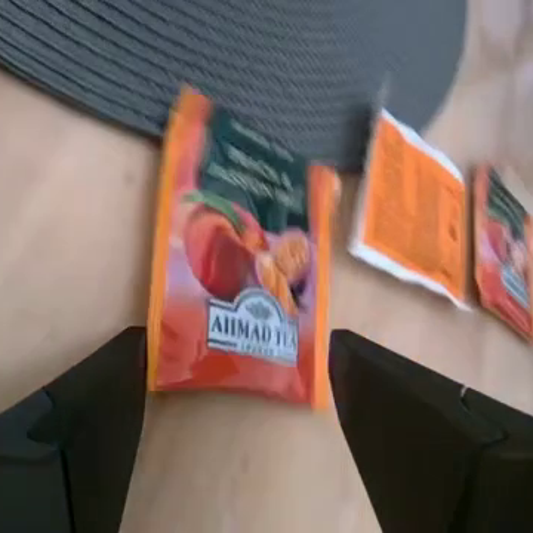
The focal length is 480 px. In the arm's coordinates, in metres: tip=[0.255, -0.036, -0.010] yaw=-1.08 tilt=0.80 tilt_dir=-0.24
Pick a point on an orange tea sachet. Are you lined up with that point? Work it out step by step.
Orange tea sachet: at (237, 320)
Spot straight below the gripper: (240, 354)
Gap right in the picture: about -0.006 m
Gap up in the picture: about 0.006 m
Picture right, in the arm's axes = (cos(yaw), sin(yaw)) = (cos(-1.08), sin(-1.08)) = (0.471, -0.882)
Picture up, in the arm's axes = (-sin(yaw), cos(yaw)) = (0.882, 0.471)
Move = gap right * picture right + gap up * picture up = -0.006 * (0.471, -0.882) + 0.006 * (0.882, 0.471) = (0.002, 0.008) m
Goal = tip + move = (0.255, -0.036) + (0.002, 0.008) = (0.257, -0.028) m
Length of the move = sqrt(0.002^2 + 0.008^2) = 0.008 m
Lined up (within 0.02 m)? 0.008 < 0.02, so yes
